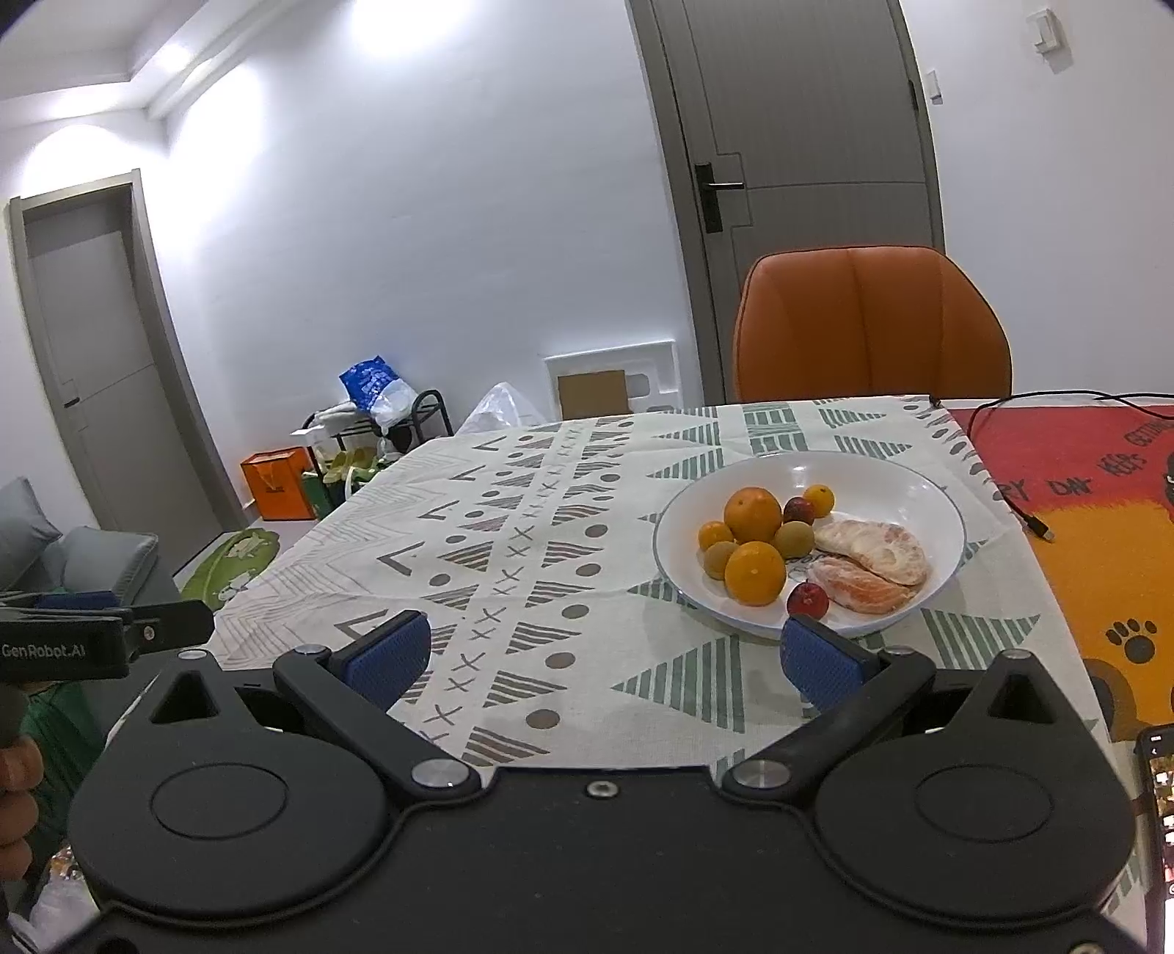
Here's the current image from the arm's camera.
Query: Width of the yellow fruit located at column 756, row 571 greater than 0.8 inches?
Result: yes
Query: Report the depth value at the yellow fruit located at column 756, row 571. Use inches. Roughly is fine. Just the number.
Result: 12
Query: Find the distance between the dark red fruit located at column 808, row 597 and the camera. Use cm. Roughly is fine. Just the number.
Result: 30
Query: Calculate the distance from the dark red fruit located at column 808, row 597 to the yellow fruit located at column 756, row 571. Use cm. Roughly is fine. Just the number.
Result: 4
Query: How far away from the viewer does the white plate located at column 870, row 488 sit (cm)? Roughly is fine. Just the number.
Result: 38
